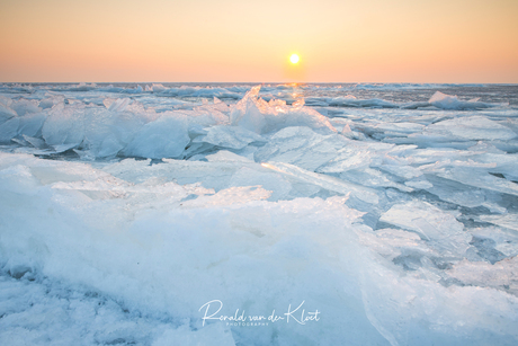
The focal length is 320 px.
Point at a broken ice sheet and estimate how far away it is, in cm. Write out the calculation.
Location: (430, 225)
Endpoints: (391, 207), (469, 244)
Size in the image = √((469 - 391)² + (244 - 207)²) = 86 px
True size ≈ 52.2 cm
Distance = focal length · true size / size in the image = 320 · 52.2 / 86 = 194.2 cm
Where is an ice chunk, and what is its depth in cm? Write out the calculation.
Location: (324, 182)
Endpoints: (261, 163), (378, 198)
Size in the image = √((378 - 261)² + (198 - 163)²) = 122 px
True size ≈ 94.8 cm
Distance = focal length · true size / size in the image = 320 · 94.8 / 122 = 248.7 cm
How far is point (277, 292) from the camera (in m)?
1.262
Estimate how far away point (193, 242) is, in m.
1.380
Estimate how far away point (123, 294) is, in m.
1.303
